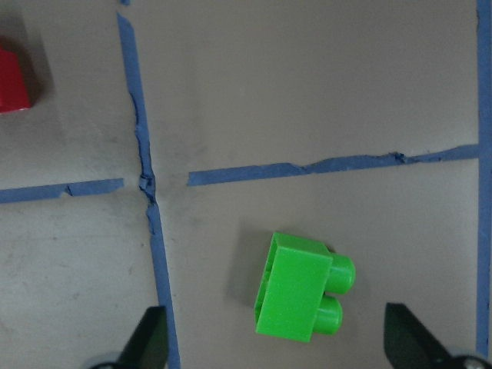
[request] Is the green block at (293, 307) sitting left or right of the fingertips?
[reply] I'm going with right.
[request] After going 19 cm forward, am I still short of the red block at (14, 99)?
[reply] no
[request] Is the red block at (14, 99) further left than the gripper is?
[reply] yes
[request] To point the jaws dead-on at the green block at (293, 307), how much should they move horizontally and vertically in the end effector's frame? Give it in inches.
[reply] Move 0.7 in right and 1.3 in down.
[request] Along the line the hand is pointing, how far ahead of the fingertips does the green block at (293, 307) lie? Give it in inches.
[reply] 2.9 in forward.
